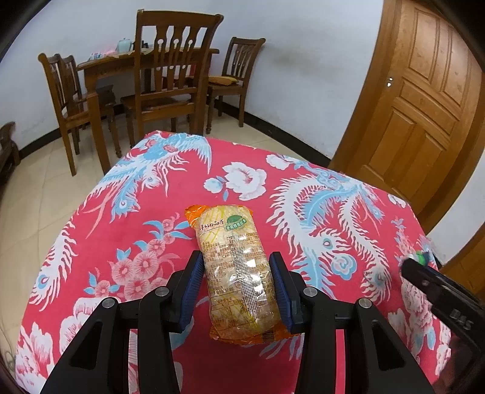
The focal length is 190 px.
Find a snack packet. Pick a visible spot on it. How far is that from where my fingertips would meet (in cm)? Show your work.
Where the fingertips would meet: pixel (238, 256), depth ≈ 13.1 cm
Snack packet: pixel (245, 313), depth ≈ 9.1 cm
Forward = object depth − fingertip depth = 9.1 − 13.1 = -4.0 cm
Right of the fingertips ≈ 0.4 cm
Down from the fingertips ≈ 2.4 cm
Straight-line distance = √(forward² + right² + down²) = √((-4.0)² + 0.4² + 2.4²) = 4.7 cm
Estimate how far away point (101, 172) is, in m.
1.019
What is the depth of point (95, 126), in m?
0.726
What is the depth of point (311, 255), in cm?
17.5
